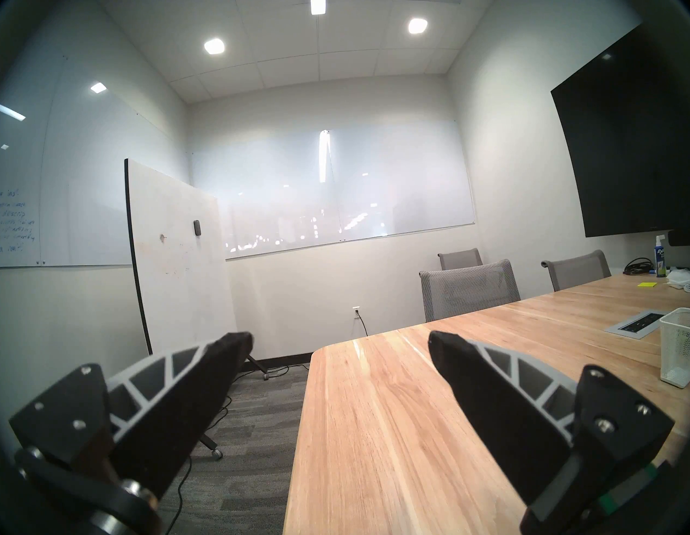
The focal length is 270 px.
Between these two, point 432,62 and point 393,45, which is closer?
point 393,45

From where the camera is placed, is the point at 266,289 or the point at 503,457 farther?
the point at 266,289

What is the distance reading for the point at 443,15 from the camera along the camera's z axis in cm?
190.5

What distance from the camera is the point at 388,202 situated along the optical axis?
2.76 meters

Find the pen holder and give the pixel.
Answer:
[676,352]

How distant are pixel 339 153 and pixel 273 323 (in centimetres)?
191.7

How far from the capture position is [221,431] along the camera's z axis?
1657 millimetres

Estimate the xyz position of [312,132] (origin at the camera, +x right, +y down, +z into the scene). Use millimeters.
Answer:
(-342, -1440, 2724)

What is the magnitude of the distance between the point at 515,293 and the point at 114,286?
224.7 cm

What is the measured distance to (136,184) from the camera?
1.38m

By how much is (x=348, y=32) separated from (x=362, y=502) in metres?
2.98

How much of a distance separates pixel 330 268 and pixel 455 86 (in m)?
2.43

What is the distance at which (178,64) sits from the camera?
2.02 meters

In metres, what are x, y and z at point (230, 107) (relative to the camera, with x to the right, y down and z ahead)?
(-1.259, -1.759, 2.674)

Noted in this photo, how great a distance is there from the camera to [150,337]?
1354 millimetres

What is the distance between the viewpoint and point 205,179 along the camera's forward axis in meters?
2.66

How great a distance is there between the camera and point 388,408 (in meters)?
0.48

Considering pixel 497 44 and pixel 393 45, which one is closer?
pixel 497 44
